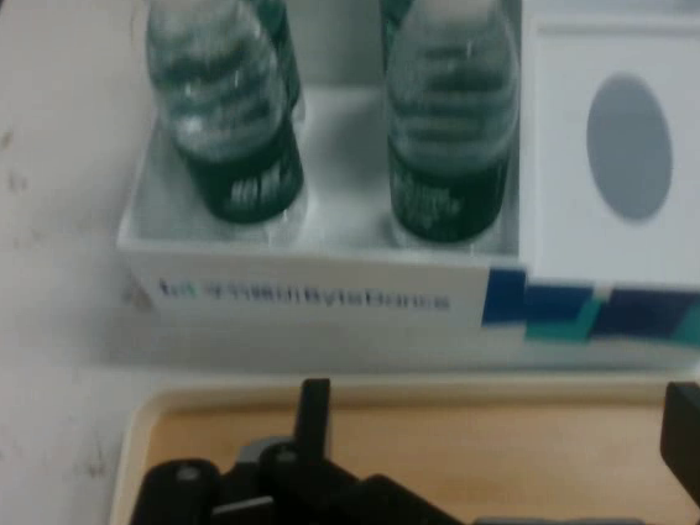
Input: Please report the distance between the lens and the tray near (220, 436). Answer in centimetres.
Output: 38.5 cm
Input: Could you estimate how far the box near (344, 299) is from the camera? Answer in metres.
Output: 0.382 m
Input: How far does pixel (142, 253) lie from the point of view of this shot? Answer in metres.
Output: 0.360 m
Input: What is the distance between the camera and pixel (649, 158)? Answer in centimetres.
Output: 36.4 cm
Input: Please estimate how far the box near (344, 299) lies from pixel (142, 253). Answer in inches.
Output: 4.0 in
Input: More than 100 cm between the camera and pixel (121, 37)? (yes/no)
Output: no
